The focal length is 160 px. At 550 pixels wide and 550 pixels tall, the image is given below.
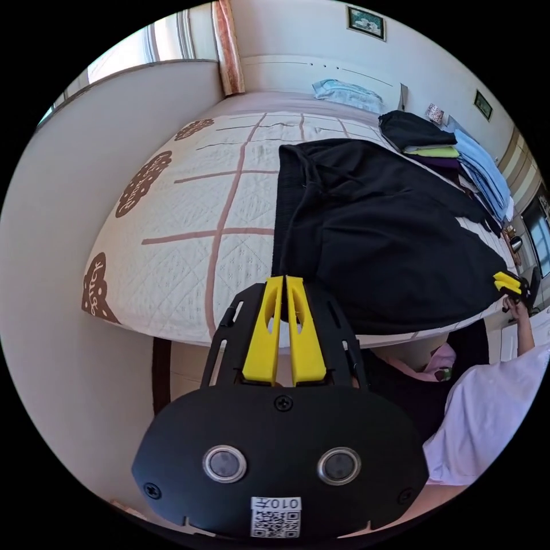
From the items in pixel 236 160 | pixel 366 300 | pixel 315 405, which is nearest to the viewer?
pixel 315 405

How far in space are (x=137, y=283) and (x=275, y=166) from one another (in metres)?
0.492

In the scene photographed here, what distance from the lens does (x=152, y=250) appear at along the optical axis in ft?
1.018

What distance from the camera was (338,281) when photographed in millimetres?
242

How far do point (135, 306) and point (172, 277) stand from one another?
0.427ft

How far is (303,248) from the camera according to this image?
0.248 meters

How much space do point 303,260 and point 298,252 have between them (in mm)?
16

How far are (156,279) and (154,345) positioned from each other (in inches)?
33.15

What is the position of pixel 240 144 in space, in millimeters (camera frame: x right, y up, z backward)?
(-139, 527, -479)

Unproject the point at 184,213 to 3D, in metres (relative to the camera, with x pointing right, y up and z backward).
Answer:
(-0.228, 0.166, -0.343)

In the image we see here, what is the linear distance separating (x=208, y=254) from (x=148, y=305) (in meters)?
0.179

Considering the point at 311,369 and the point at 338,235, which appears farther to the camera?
the point at 338,235

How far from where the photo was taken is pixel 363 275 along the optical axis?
24.3 centimetres

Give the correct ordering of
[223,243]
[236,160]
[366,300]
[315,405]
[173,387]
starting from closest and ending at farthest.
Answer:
[315,405] → [366,300] → [223,243] → [236,160] → [173,387]

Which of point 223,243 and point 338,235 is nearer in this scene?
point 338,235

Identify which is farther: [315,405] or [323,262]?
[323,262]

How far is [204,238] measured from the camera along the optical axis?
31.1 centimetres

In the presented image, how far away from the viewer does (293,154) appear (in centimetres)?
38.7

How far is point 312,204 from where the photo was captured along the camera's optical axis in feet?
0.897

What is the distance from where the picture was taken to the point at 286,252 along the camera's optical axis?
9.64 inches

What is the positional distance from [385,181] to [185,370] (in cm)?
140.3

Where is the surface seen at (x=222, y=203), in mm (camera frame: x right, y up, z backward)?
(-129, 186, -348)

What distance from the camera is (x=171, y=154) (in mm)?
493
